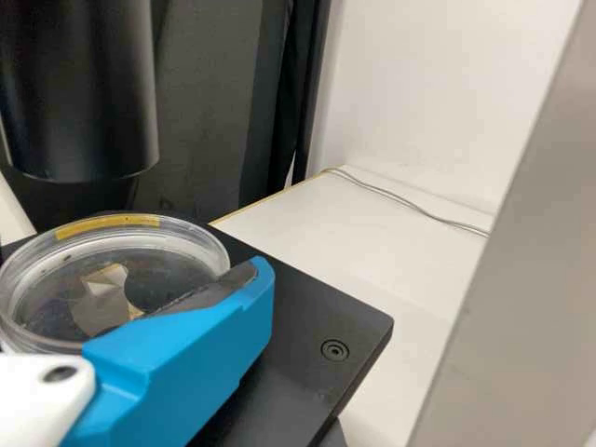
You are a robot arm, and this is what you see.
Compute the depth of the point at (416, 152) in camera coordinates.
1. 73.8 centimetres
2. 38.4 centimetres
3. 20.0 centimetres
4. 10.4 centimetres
1. 73.8 centimetres
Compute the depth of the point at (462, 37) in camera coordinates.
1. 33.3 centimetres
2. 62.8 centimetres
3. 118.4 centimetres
2. 62.8 centimetres
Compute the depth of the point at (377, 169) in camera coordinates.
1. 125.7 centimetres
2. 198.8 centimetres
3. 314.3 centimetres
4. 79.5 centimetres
4. 79.5 centimetres
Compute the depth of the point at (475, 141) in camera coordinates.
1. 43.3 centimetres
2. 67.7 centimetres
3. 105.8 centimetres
2. 67.7 centimetres
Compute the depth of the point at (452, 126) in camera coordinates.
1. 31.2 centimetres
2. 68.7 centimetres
2. 68.7 centimetres
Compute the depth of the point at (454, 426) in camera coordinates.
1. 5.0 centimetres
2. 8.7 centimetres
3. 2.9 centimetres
2. 8.7 centimetres
